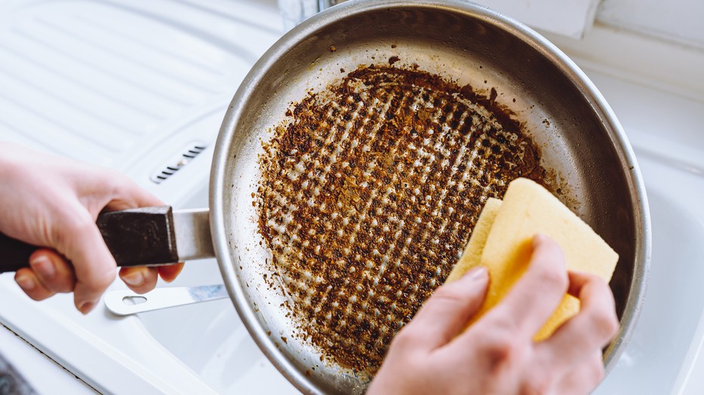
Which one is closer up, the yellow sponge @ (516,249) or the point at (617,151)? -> the yellow sponge @ (516,249)
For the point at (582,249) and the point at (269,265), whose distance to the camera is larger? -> the point at (269,265)
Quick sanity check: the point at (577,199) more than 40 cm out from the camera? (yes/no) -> yes
